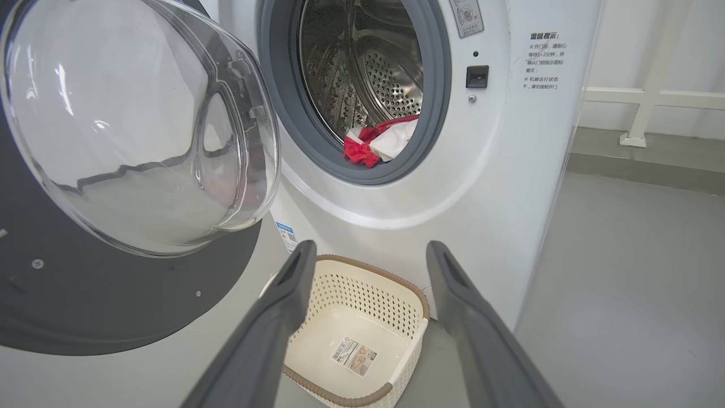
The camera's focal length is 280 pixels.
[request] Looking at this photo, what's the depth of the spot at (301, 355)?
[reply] Approx. 21.2 inches
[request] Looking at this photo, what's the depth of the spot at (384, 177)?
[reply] Approx. 17.1 inches
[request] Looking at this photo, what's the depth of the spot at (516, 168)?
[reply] Approx. 11.4 inches
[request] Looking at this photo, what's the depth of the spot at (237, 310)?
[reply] Approx. 25.8 inches
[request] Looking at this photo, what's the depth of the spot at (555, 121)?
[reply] Approx. 9.8 inches
